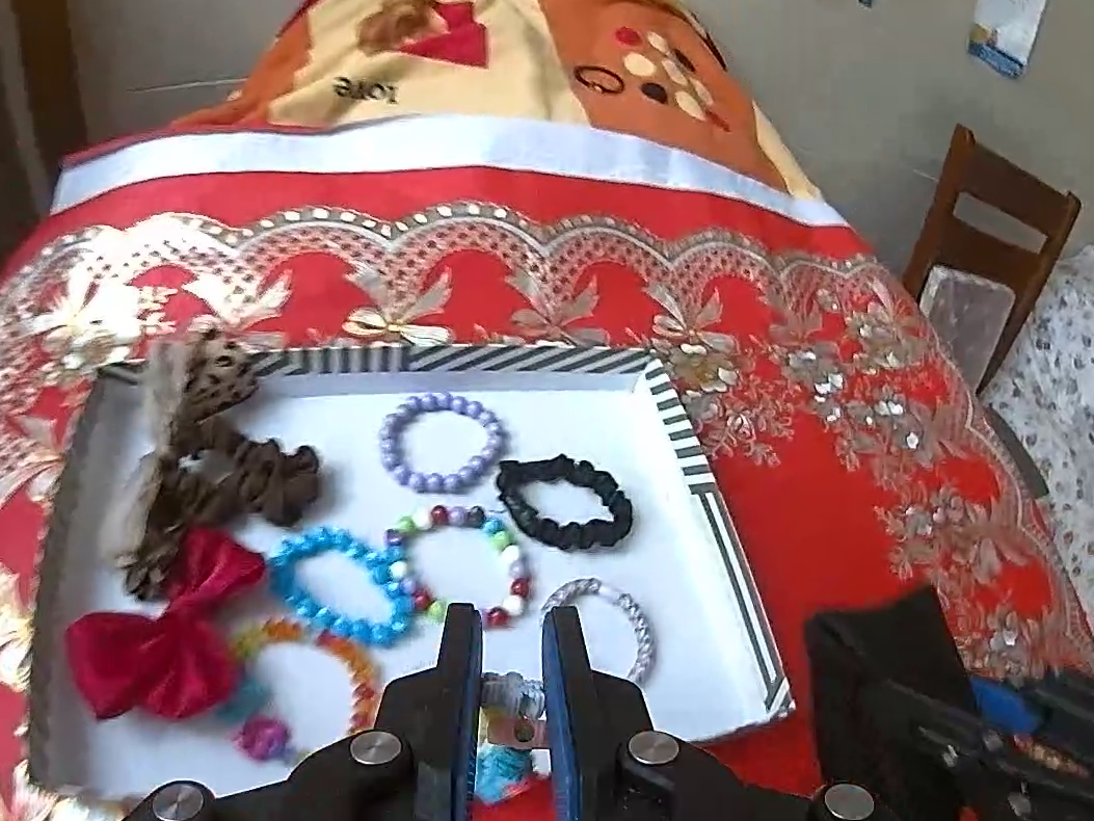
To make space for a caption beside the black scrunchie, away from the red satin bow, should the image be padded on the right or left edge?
right
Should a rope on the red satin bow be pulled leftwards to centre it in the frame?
no
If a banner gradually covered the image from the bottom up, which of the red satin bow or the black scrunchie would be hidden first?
the red satin bow
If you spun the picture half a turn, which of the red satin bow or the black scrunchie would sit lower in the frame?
the black scrunchie
